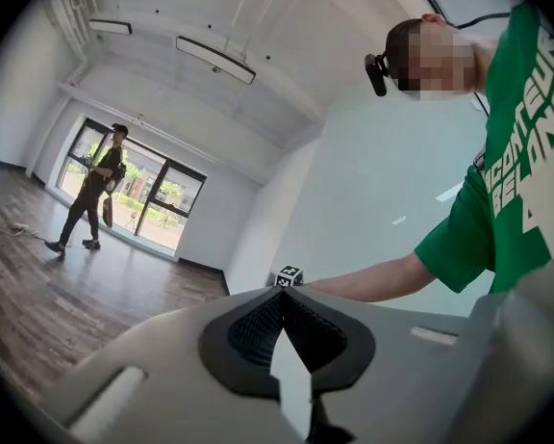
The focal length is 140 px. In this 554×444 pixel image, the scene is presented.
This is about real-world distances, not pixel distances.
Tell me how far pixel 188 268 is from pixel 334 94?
402.9cm

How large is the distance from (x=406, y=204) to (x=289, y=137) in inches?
121.50

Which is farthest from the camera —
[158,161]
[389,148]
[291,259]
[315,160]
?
[158,161]

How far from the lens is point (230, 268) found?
2.675 meters

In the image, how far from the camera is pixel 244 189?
116.55 inches

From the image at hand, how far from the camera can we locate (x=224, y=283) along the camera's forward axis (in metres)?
2.549

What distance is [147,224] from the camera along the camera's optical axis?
2469mm

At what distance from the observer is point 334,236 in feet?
2.937

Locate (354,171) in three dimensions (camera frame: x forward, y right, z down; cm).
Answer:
(94.6, 56.7, -36.7)

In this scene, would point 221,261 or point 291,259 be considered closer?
point 291,259

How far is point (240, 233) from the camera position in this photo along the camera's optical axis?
295.0 cm

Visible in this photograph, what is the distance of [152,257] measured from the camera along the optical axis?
2.142 meters

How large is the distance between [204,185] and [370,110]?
2908 mm

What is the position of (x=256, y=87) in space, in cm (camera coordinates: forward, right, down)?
(201.6, -39.8, -242.6)

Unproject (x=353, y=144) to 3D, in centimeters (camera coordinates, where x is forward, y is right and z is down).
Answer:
(106.4, 65.8, -66.6)

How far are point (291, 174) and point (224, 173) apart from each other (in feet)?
4.953

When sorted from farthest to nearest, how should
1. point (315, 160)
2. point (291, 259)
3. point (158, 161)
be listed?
1. point (158, 161)
2. point (315, 160)
3. point (291, 259)

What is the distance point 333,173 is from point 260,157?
2.221 m

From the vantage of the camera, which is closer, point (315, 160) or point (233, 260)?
point (315, 160)

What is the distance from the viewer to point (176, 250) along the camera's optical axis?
2532 mm

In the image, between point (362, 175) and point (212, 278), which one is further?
point (212, 278)

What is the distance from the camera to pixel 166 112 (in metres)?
2.072

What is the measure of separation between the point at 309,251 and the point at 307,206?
0.450 meters
